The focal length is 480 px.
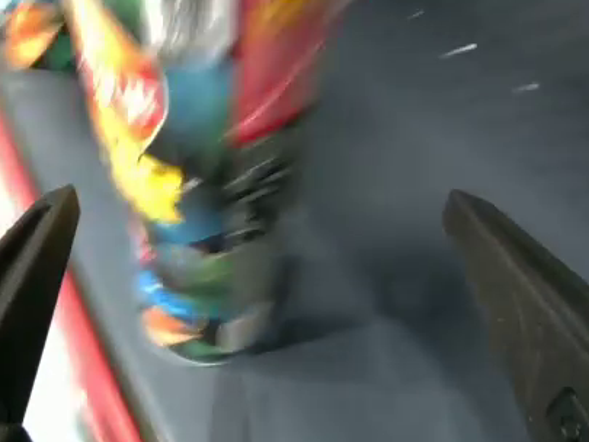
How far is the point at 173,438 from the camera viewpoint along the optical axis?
219mm

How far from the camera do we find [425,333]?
0.890ft

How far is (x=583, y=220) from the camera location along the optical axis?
1.065 feet

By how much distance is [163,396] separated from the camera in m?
0.229

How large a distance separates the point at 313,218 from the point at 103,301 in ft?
0.452

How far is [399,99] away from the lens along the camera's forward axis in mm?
404

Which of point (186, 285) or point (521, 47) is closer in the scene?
point (186, 285)

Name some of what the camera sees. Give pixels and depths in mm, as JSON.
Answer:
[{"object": "can", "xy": [189, 173], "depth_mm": 138}]

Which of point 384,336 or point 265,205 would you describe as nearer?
point 265,205

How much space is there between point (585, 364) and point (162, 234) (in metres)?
0.120

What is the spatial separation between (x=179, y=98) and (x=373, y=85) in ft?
1.041

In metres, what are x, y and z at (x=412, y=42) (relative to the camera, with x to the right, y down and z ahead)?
(0.092, -0.142, 0.392)

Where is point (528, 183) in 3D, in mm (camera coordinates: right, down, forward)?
(157, -25, 345)

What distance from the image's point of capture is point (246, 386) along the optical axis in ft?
0.779

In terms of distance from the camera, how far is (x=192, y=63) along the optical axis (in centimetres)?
11.4

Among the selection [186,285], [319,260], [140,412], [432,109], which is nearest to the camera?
[186,285]

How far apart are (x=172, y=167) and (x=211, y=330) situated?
9.1 cm

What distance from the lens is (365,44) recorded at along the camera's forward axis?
16.98 inches
